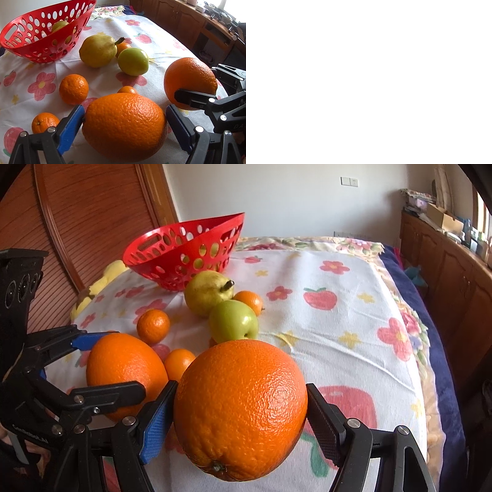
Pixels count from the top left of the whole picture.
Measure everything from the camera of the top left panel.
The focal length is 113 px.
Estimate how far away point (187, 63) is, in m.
0.133
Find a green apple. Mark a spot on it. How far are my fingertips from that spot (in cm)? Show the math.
Where the fingertips would meet: at (125, 104), depth ≈ 13.1 cm
Green apple: at (133, 62), depth ≈ 18.4 cm
Ahead = object depth − fingertip depth = 18.4 − 13.1 = 5.3 cm
Right of the fingertips ≈ 1.3 cm
Down from the fingertips ≈ -5.6 cm
Distance = √(ahead² + right² + down²) = √(5.3² + 1.3² + (-5.6)²) = 7.8 cm
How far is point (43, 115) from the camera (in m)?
0.109
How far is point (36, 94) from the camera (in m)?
0.161
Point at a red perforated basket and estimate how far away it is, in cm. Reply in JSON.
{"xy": [40, 27], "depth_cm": 24.6}
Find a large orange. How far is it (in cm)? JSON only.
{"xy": [125, 128], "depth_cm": 7.7}
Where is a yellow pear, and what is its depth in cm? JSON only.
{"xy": [98, 50], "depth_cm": 17.8}
